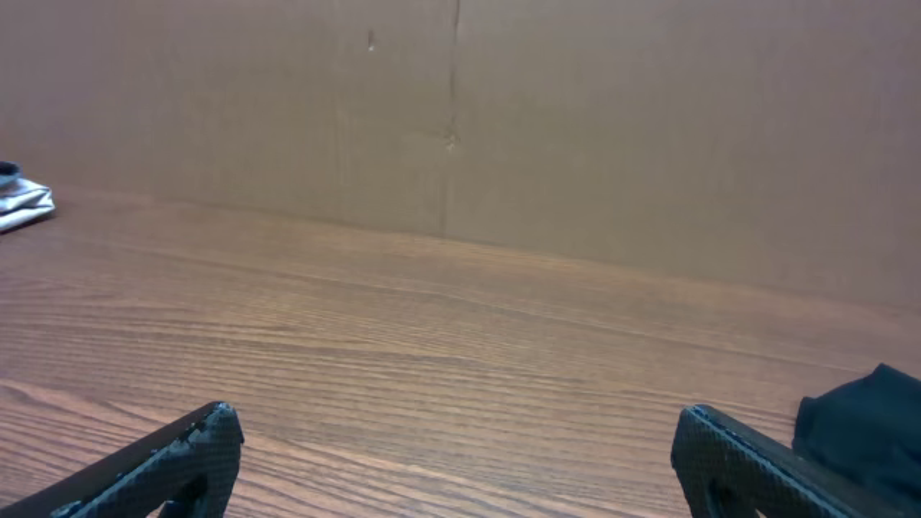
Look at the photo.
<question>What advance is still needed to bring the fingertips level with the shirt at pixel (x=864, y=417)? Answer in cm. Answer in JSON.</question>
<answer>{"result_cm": 18.3}</answer>
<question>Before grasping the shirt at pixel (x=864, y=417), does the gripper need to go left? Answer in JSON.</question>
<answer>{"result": false}</answer>
